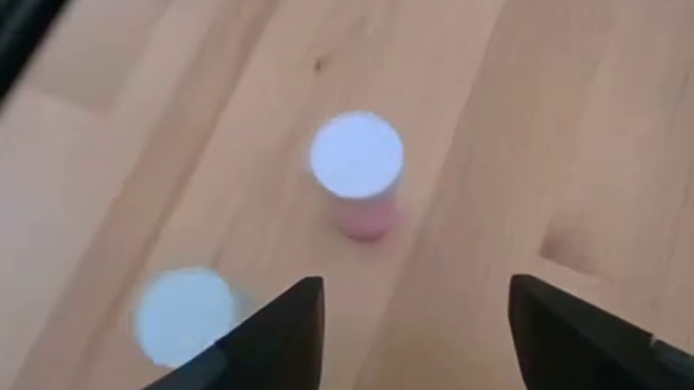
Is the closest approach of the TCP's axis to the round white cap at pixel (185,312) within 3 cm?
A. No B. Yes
A
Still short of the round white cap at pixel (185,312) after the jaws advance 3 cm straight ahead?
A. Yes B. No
B
